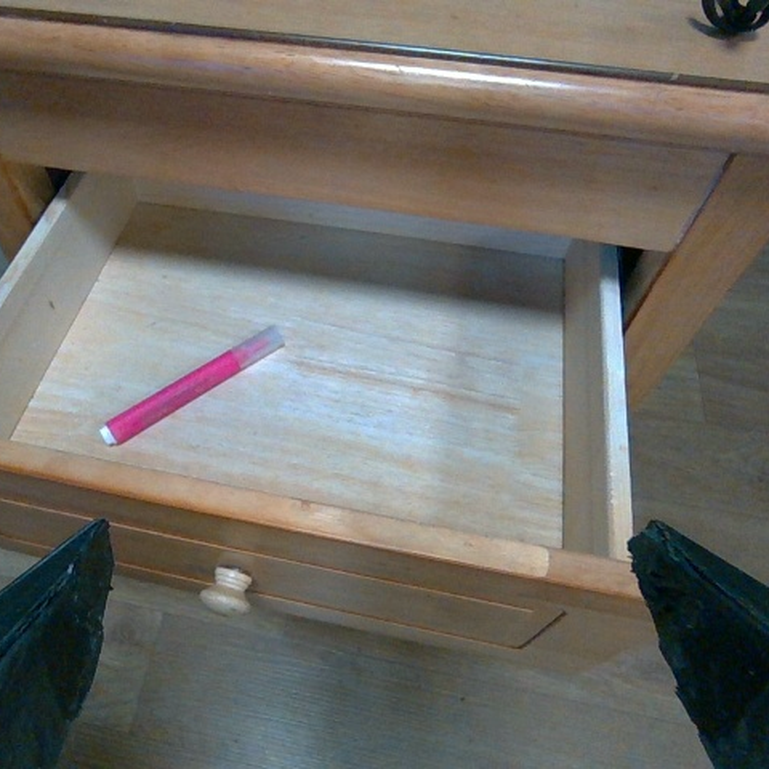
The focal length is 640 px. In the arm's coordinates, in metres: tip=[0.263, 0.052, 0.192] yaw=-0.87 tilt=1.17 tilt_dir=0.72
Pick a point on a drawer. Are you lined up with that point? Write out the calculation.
Drawer: pixel (279, 516)
Going straight down, the gripper lands at: (345, 754)
Error right in the picture ≈ -0.026 m
Error up in the picture ≈ 0.069 m
Picture right, in the arm's axes = (cos(yaw), sin(yaw)) = (cos(-0.87), sin(-0.87)) = (0.645, -0.764)
Picture up, in the arm's axes = (-sin(yaw), cos(yaw)) = (0.764, 0.645)
Move = error right × picture right + error up × picture up = -0.026 × (0.645, -0.764) + 0.069 × (0.764, 0.645) = (0.036, 0.064) m
Goal = tip + move = (0.263, 0.052) + (0.036, 0.064) = (0.299, 0.116) m
Length of the move = √(0.036² + 0.064²) = 0.073 m
Lined up (within 0.02 m)? 0.073 ≥ 0.02, so no
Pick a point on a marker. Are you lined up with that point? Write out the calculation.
Marker: pixel (193, 386)
Going straight down, the gripper lands at: (345, 754)
Error right in the picture ≈ -0.091 m
Error up in the picture ≈ 0.200 m
Picture right, in the arm's axes = (cos(yaw), sin(yaw)) = (cos(-0.87), sin(-0.87)) = (0.645, -0.764)
Picture up, in the arm's axes = (-sin(yaw), cos(yaw)) = (0.764, 0.645)
Move = error right × picture right + error up × picture up = -0.091 × (0.645, -0.764) + 0.200 × (0.764, 0.645) = (0.094, 0.199) m
Goal = tip + move = (0.263, 0.052) + (0.094, 0.199) = (0.357, 0.251) m
Length of the move = √(0.094² + 0.199²) = 0.220 m
Lined up (within 0.02 m)? 0.220 ≥ 0.02, so no
